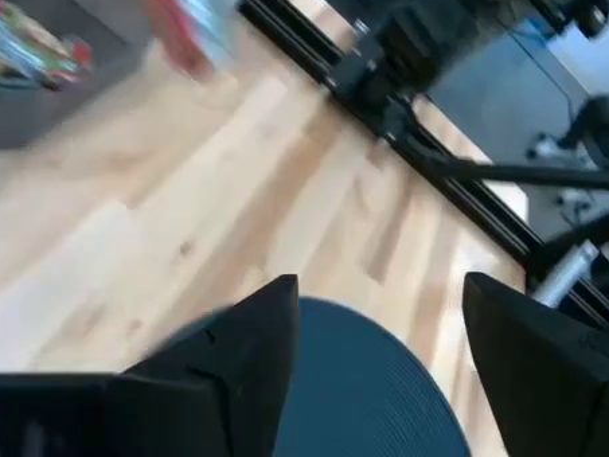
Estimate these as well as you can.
left/right distance from the fingertips to the wrapper at pixel 53,61
Tell me briefly.
Answer: Looks like 0.234 meters left.
Compute the up-down displacement of the wrapper at pixel 53,61 from the gripper's pointing axis in the end effector's frame. Tell me briefly.
Answer: Approximately 0.057 meters up.
With 0.16 meters more along my pointing direction, would I still be short of the wrapper at pixel 53,61?
Answer: Yes
